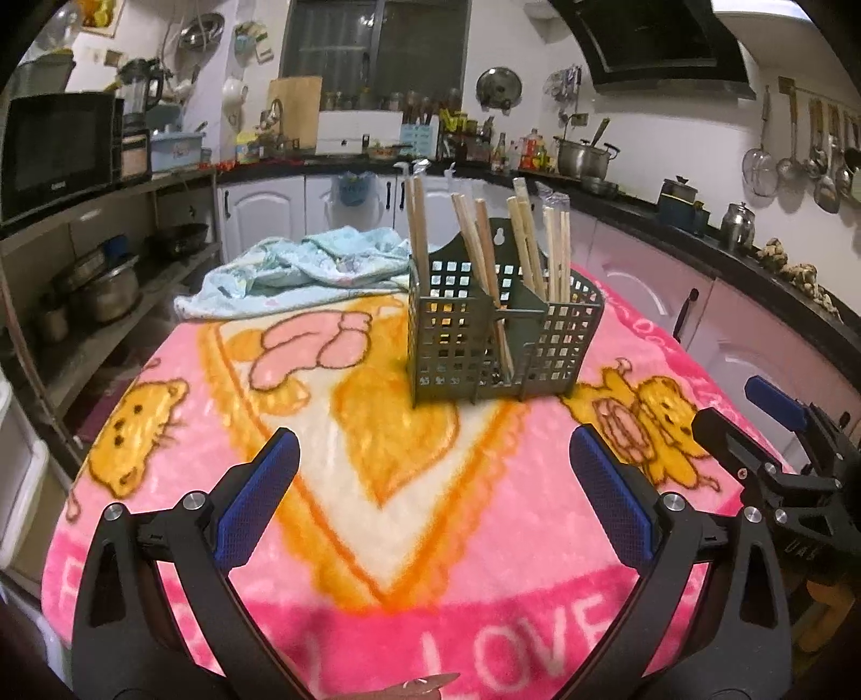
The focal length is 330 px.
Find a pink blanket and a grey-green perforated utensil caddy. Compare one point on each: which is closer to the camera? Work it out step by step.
Pink blanket: at (431, 538), depth ≈ 19.3 cm
Grey-green perforated utensil caddy: at (452, 363), depth ≈ 29.1 cm
Comparison: 19.3 < 29.1
Closer to the camera: pink blanket
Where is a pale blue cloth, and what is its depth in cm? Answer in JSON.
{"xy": [276, 275], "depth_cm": 46.0}
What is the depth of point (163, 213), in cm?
110.5
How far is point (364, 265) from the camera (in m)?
0.511
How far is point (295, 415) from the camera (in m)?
0.277
